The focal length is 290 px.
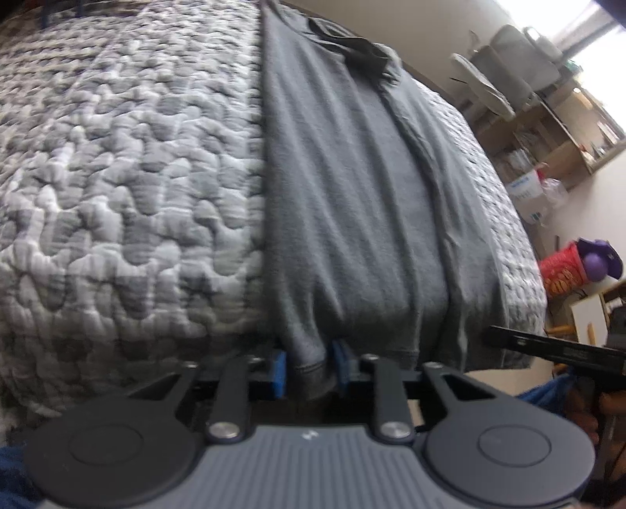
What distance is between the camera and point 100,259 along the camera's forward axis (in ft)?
0.356

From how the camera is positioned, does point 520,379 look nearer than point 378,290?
No

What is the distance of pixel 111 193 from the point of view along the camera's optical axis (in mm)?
118

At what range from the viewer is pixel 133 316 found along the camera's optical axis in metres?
0.114

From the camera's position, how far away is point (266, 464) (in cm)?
4.9

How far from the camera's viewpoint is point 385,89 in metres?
0.299

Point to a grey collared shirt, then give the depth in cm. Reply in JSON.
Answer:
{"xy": [351, 195], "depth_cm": 19.1}

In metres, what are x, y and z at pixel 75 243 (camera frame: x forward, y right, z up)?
(0.103, -0.108, 0.015)

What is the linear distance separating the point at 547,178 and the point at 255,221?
2.090m

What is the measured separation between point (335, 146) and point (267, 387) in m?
0.177

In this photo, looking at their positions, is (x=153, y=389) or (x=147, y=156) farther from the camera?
(x=147, y=156)

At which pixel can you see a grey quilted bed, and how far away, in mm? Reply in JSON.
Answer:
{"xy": [117, 195], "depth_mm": 120}

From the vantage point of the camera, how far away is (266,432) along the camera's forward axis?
0.186ft

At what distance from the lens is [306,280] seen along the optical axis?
0.151 meters

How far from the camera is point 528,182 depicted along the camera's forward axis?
4.559 feet

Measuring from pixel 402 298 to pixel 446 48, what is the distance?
244.2 centimetres

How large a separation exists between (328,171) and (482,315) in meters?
0.182

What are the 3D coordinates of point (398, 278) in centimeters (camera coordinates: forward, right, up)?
(18.6, 5.8, -0.1)

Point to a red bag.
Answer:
[563,270]

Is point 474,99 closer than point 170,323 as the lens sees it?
No
